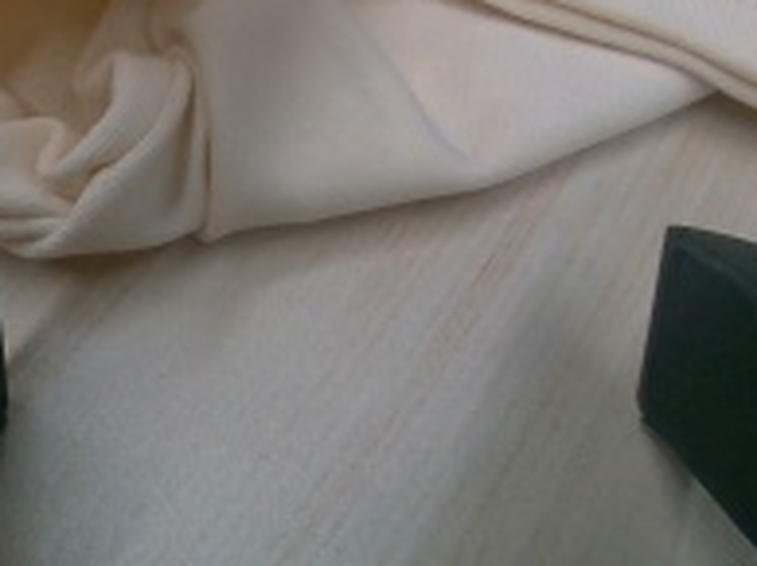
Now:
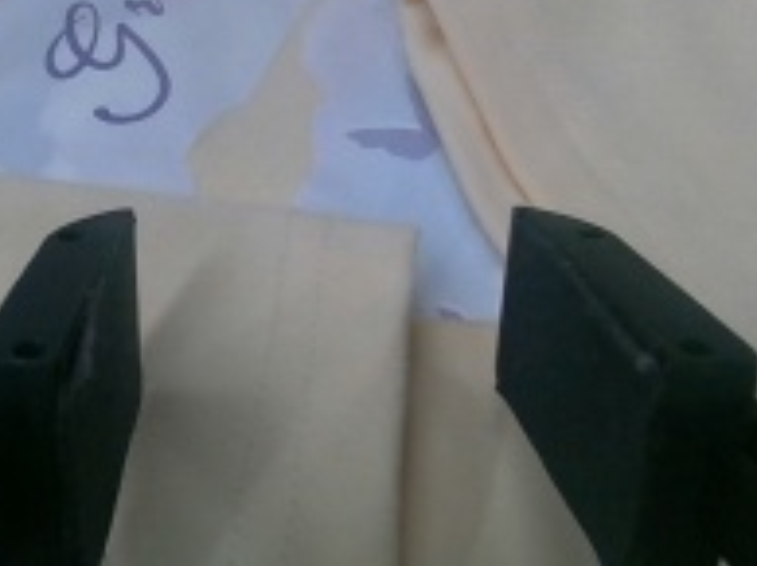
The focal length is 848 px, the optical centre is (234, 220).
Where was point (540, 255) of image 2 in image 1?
on the gripper
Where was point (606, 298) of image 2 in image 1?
on the gripper
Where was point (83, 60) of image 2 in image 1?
out of view
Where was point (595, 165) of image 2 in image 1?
out of view
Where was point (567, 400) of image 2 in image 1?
on the gripper
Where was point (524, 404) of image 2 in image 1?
on the gripper
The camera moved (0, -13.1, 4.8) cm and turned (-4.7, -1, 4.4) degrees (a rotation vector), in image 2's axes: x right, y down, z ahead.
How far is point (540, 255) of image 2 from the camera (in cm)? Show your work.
Same point in image 1: it moves with the camera, so can't triangulate
Depth by eye ≈ 8.8 cm
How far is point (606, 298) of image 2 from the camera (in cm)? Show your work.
Same point in image 1: it moves with the camera, so can't triangulate
Depth by eye ≈ 7.6 cm
